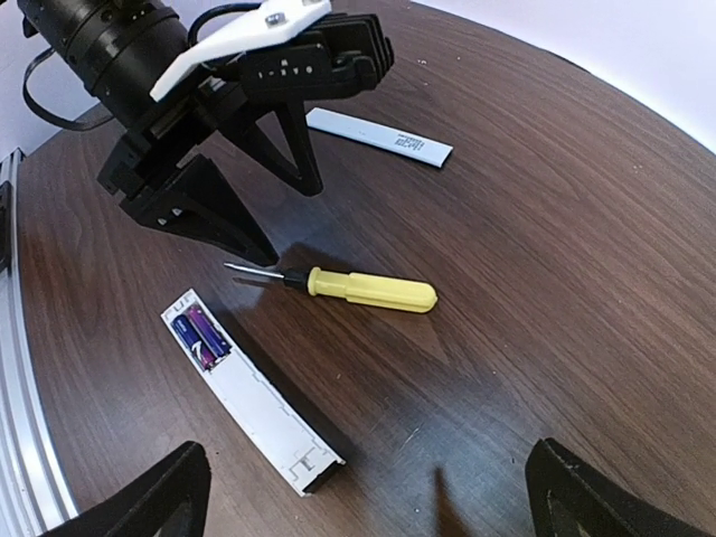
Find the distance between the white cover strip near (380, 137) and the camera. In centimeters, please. It's 33.3 centimeters away.
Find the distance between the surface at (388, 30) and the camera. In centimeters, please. It's 47.9 centimeters away.
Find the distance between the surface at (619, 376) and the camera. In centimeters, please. It's 20.4 centimeters away.
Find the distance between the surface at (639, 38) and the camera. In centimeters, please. It's 33.6 centimeters away.
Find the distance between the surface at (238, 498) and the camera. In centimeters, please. It's 18.5 centimeters away.
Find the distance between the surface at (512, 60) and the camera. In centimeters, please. It's 41.6 centimeters away.
